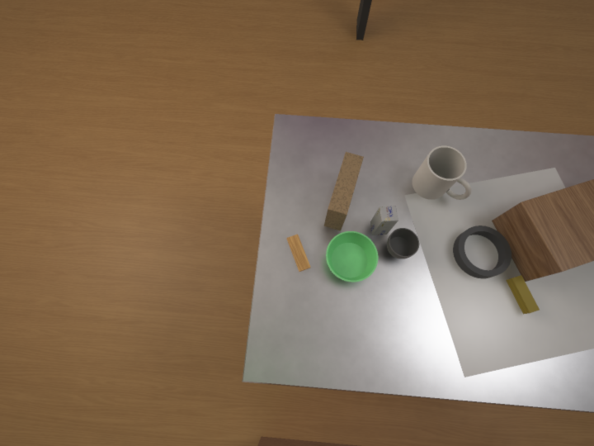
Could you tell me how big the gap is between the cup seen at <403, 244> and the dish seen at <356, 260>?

2.3 cm.

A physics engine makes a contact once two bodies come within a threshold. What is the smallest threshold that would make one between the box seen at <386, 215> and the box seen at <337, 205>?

5.1 cm.

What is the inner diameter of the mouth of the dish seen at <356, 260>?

9.0 cm.

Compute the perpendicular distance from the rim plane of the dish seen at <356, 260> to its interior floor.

3.2 cm.

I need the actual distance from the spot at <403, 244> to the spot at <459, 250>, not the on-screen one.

10.2 cm.

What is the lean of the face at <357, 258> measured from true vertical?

90°.

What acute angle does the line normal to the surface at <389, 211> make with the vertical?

0°.

